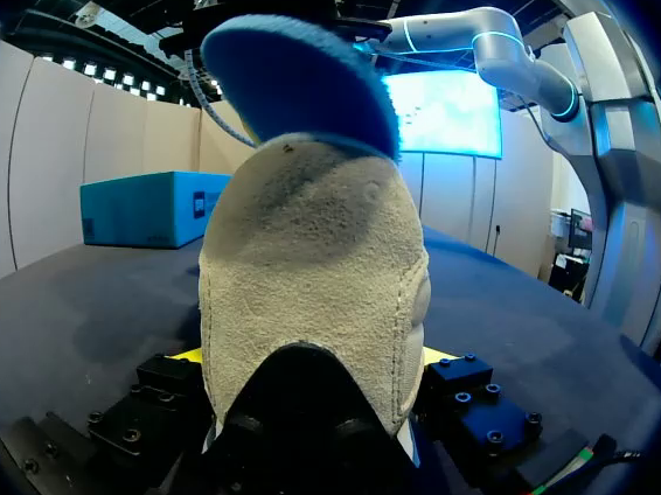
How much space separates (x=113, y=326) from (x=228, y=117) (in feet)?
9.12

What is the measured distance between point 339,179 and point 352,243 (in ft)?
0.06

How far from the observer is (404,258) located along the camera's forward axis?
7.2 cm

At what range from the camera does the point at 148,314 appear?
0.18m

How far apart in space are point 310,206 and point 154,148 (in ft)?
9.08

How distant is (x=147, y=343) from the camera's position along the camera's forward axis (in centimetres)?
13.8

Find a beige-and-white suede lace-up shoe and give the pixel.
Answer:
[313, 279]

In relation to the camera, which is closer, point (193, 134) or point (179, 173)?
point (179, 173)

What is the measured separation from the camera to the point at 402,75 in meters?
1.51

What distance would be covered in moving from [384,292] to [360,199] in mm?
28

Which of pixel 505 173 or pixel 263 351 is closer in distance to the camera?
pixel 263 351

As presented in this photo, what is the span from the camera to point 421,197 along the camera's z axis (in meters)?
2.14

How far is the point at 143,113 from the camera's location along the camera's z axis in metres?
1.64

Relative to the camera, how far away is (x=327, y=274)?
68mm

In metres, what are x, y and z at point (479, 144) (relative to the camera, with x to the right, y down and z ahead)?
(0.991, -0.678, 1.313)

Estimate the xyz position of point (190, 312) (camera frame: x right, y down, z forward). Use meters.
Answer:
(-0.127, 0.059, 0.194)

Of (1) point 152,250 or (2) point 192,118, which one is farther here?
(2) point 192,118

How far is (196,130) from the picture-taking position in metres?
2.39
